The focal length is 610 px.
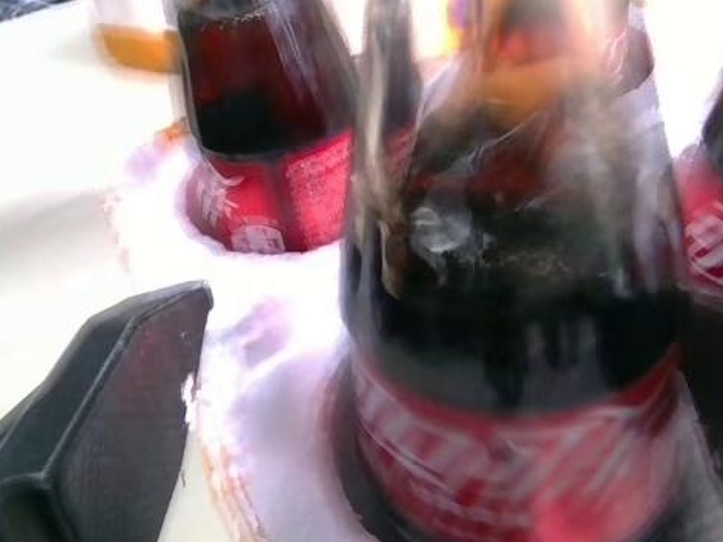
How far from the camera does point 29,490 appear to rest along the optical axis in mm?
54

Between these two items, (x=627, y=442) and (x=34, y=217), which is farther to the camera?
(x=34, y=217)

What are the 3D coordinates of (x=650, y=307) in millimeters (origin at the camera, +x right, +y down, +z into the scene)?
(33, 4, 71)

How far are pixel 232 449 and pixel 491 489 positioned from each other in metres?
0.045

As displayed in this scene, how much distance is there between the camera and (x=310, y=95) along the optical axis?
5.26 inches

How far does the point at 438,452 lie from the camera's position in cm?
7.3

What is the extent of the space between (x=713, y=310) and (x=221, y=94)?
0.105 metres

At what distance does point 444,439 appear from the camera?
0.072 m

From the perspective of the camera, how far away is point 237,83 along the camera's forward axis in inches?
5.23

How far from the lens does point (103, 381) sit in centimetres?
6.4

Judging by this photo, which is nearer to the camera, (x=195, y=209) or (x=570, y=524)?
(x=570, y=524)

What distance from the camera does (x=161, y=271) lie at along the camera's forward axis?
13.8 cm

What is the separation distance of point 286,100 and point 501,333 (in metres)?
0.086

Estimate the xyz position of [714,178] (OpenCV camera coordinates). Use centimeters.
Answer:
(6.6, -1.7, 11.4)

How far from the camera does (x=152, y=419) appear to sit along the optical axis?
74 millimetres

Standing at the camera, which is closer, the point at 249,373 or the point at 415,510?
the point at 415,510

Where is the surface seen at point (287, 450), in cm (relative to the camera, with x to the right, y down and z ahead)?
(-1.2, 2.9, 9.7)

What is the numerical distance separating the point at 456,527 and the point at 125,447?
0.042 meters

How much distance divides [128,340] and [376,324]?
30 millimetres

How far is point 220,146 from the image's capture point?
0.138 metres

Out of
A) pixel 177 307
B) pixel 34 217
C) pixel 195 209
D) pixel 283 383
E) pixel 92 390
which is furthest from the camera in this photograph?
pixel 34 217

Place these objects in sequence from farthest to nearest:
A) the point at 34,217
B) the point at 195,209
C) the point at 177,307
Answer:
the point at 34,217 > the point at 195,209 > the point at 177,307
